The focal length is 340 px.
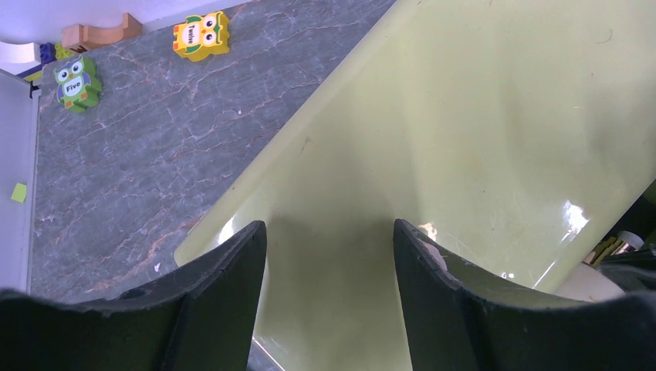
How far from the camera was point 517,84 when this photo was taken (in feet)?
0.49

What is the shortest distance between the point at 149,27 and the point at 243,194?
45.7 centimetres

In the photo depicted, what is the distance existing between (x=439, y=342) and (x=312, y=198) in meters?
0.09

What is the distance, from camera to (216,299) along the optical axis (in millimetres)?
83

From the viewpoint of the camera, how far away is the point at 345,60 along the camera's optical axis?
0.541ft

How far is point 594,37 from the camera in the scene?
0.15 m

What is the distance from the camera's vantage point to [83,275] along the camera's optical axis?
1.349 feet

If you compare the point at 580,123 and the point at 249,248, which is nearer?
the point at 249,248

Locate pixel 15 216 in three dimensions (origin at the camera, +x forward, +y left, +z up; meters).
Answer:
(0.493, 0.457, -0.046)

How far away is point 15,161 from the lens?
0.51 m

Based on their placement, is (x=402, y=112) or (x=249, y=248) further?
(x=402, y=112)

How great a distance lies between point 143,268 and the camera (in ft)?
1.29

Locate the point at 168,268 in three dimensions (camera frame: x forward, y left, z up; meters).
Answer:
(0.387, 0.183, -0.095)

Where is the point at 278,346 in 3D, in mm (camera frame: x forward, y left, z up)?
(152, 23, -73)

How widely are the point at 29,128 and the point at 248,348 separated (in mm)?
598

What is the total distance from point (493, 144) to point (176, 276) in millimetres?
137

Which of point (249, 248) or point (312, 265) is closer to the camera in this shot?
point (249, 248)

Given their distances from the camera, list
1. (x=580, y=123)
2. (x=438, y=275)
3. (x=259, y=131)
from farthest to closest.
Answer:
(x=259, y=131)
(x=580, y=123)
(x=438, y=275)

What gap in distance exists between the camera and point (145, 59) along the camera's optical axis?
45.5cm

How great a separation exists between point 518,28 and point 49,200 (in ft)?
1.81

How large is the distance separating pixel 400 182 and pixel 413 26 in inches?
2.90

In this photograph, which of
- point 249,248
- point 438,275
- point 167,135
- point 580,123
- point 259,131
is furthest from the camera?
point 167,135

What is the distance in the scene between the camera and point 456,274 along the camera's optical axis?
0.282 feet
